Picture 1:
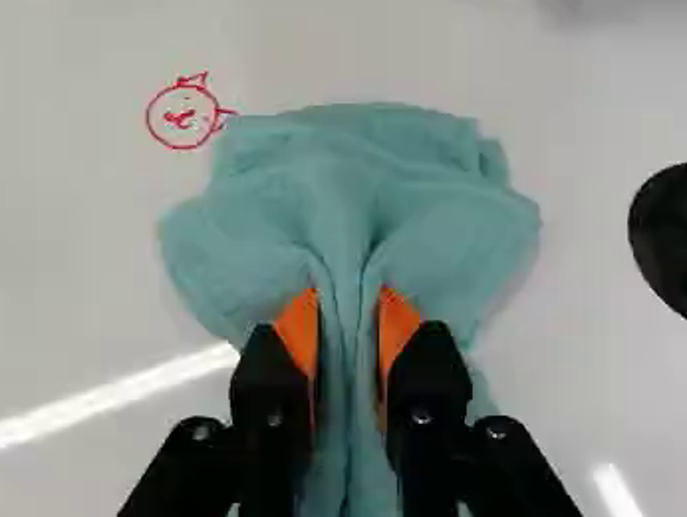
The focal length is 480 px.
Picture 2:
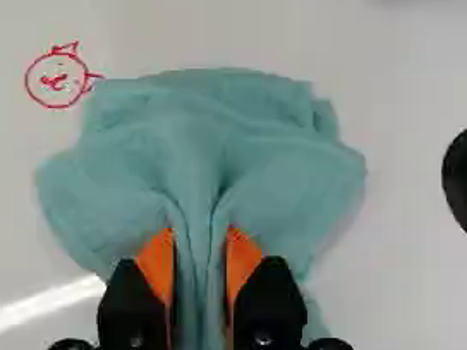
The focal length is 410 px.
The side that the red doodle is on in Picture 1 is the left.
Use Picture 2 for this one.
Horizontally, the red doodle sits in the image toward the left.
